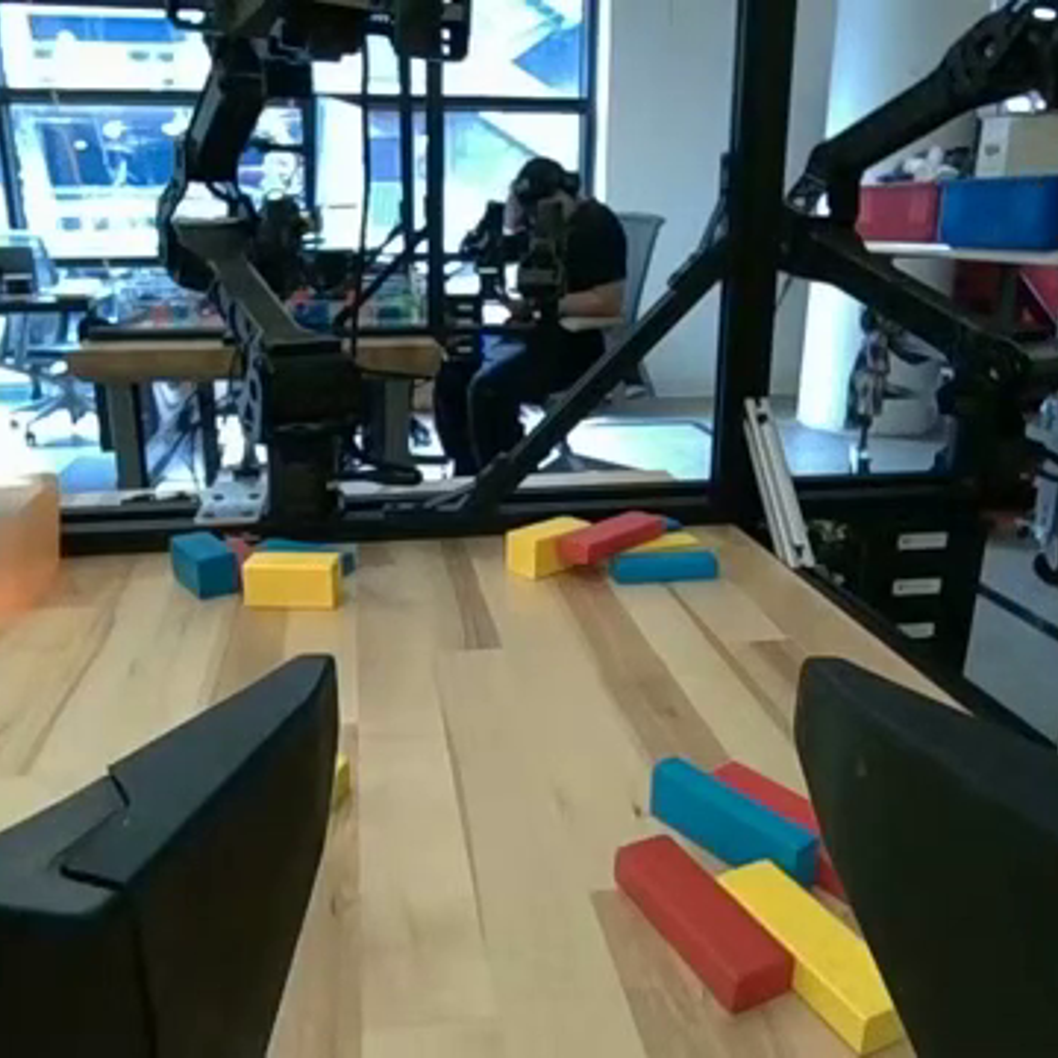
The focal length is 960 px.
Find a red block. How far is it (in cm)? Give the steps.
Location: (703, 924)
Edges: (623, 846), (772, 996)
Span in pixels = √((772 − 623)² + (996 − 846)²) = 211 px
Real span ≈ 7.5 cm
Depth = focal length × real span / span in pixels = 960 × 7.5 / 211 = 34.1 cm
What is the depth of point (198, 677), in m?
0.534
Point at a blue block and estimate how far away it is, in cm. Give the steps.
Location: (724, 821)
Edges: (653, 782), (815, 873)
Span in pixels = √((815 − 653)² + (873 − 782)²) = 186 px
Real span ≈ 7.4 cm
Depth = focal length × real span / span in pixels = 960 × 7.4 / 186 = 38.2 cm
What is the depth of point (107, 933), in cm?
5.5
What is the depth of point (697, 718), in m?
0.482
